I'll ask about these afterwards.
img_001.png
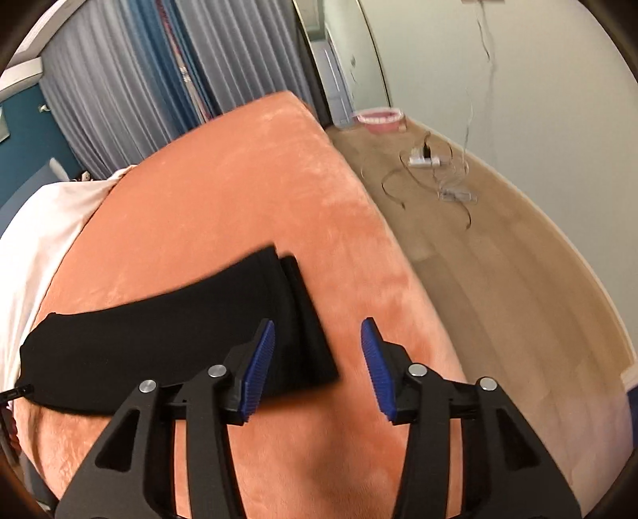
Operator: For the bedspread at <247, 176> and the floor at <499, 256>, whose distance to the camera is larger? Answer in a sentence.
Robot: The floor is further.
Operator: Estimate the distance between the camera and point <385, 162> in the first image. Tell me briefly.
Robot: 47.8 inches.
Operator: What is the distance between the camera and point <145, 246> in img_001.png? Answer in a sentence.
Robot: It's about 11.7 inches away.
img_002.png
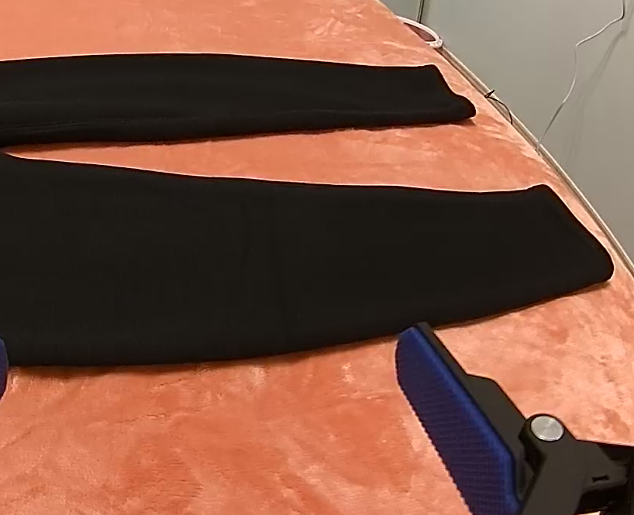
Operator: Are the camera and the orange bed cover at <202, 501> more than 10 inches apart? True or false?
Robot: False.
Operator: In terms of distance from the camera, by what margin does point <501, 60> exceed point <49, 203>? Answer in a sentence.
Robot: I'd say 53.5 inches.
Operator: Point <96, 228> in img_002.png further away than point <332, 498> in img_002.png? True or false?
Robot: True.
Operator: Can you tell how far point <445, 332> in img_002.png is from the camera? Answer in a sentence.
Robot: It's roughly 11.9 inches from the lens.
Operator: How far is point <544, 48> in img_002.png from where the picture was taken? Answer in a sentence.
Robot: Point <544, 48> in img_002.png sits about 55.7 inches away.
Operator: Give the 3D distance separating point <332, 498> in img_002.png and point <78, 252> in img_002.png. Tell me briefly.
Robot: 8.2 inches or so.
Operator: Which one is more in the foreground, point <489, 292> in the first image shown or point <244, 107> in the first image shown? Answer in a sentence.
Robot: Pretty sure it's point <489, 292> in the first image shown.
